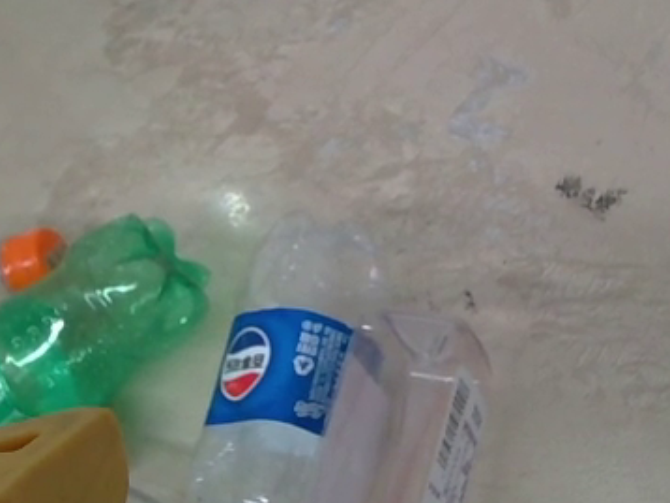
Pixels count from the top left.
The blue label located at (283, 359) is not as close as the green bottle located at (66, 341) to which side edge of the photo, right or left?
left

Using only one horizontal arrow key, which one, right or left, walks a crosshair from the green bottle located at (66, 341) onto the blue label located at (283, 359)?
right

